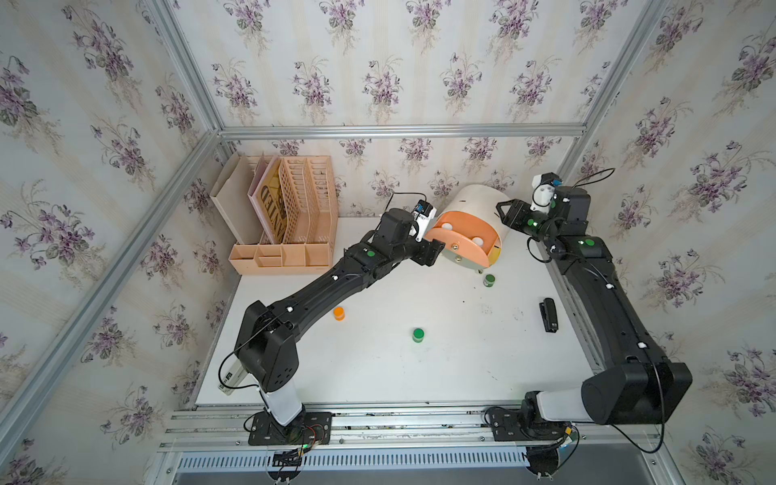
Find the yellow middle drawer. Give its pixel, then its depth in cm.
(495, 253), 91.7 cm
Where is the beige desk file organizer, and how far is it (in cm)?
(298, 210), 121.7 cm
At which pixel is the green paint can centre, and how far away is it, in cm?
(418, 333), 87.6 cm
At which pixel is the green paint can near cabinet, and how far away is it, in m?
(488, 282), 1.001 m
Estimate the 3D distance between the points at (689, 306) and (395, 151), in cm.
90.4
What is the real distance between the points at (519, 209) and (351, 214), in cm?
74.8
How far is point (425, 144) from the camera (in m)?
1.042
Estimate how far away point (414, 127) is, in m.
0.987
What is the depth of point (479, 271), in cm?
104.7
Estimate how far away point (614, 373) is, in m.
0.411
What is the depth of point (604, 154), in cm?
92.6
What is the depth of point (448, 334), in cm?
90.9
